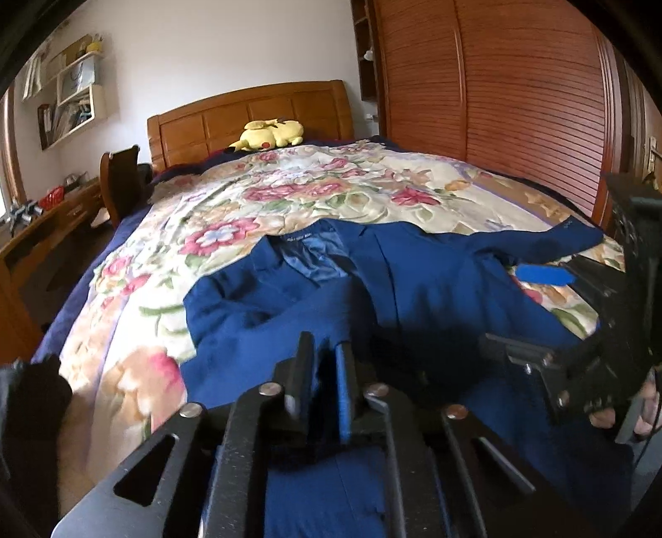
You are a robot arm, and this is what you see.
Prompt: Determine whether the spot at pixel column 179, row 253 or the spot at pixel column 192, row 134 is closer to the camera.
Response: The spot at pixel column 179, row 253.

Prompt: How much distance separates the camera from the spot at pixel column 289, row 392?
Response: 0.08 meters.

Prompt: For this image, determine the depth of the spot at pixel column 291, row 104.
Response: 1.43 meters.

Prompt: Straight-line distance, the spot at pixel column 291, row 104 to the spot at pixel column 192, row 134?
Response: 0.66 meters.

